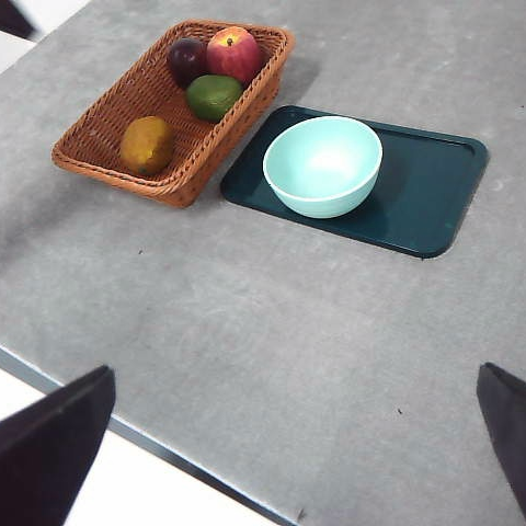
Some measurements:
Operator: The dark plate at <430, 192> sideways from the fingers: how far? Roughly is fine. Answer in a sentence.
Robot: I need to move sideways to line up with the dark plate at <430, 192>, and the move is 0.14 metres right.
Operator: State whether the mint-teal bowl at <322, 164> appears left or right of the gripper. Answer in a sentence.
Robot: With the gripper as reference, the mint-teal bowl at <322, 164> sits to the right.
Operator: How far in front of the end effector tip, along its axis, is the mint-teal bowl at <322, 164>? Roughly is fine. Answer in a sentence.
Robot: In the gripper's forward direction, the gap from the tips to the mint-teal bowl at <322, 164> measures 0.44 metres.
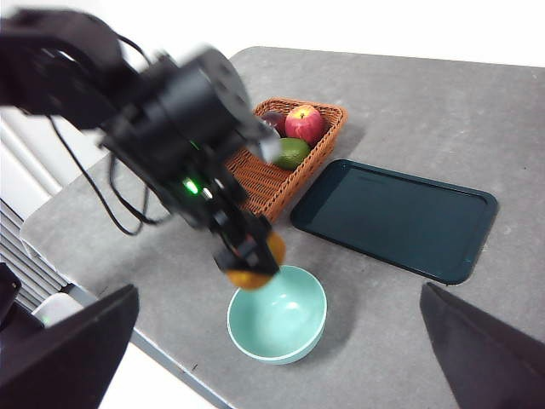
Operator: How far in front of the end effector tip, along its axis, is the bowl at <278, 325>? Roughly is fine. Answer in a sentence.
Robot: In the gripper's forward direction, the gap from the tips to the bowl at <278, 325> measures 0.29 metres.
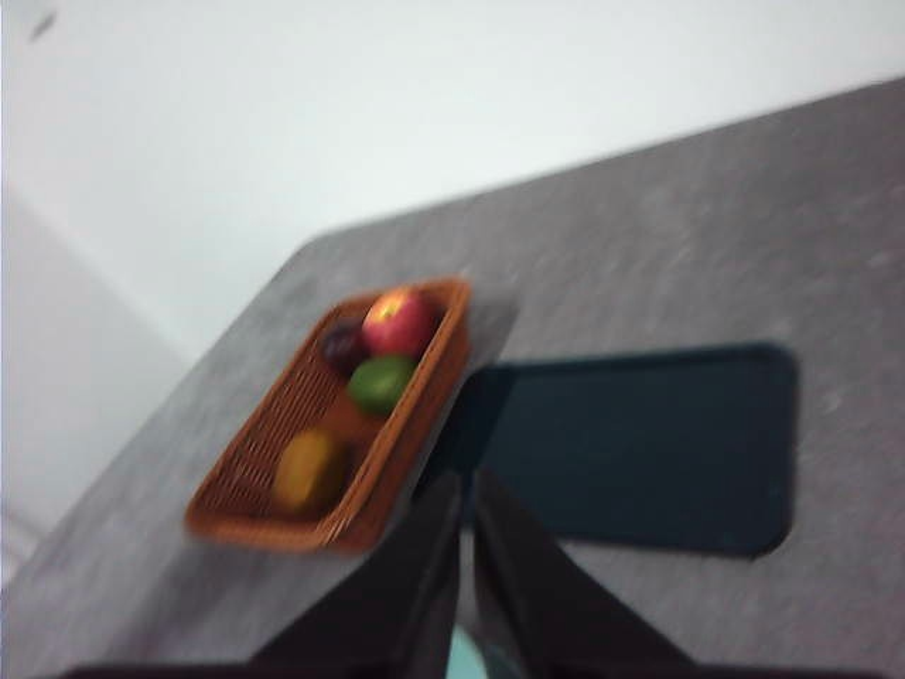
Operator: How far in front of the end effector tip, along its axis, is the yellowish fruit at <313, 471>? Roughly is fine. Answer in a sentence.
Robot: In the gripper's forward direction, the gap from the tips to the yellowish fruit at <313, 471> measures 0.34 metres.
